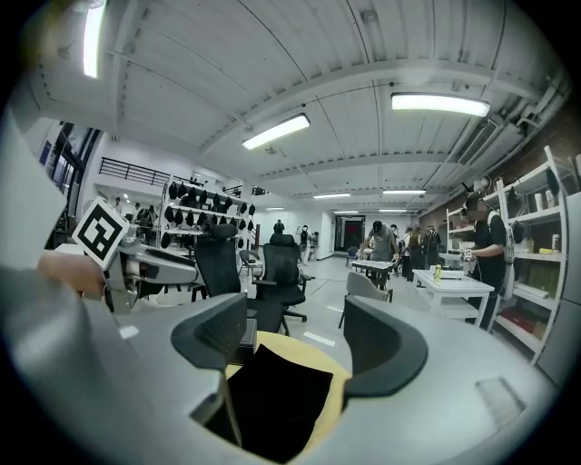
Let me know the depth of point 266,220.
5.361 meters or so.

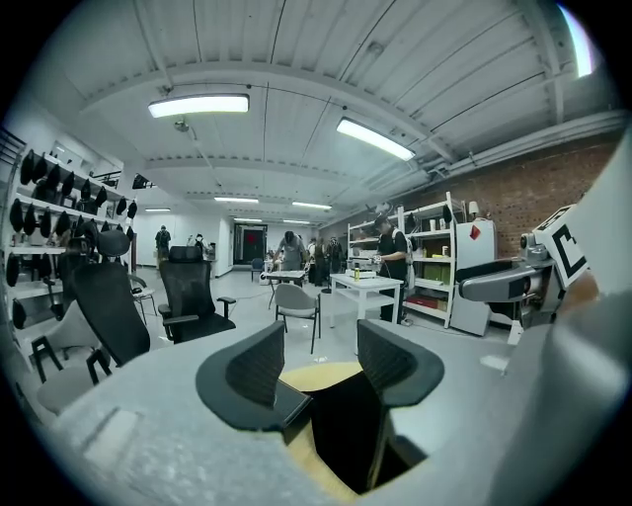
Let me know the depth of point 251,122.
1.620 meters or so.

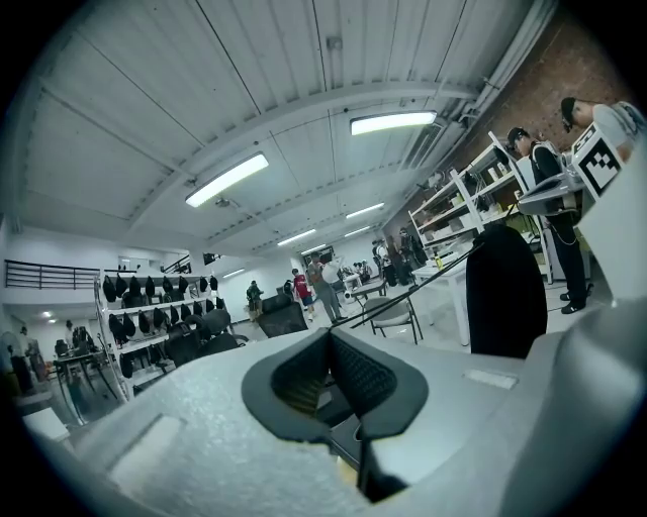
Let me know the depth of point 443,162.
2.554 meters or so.

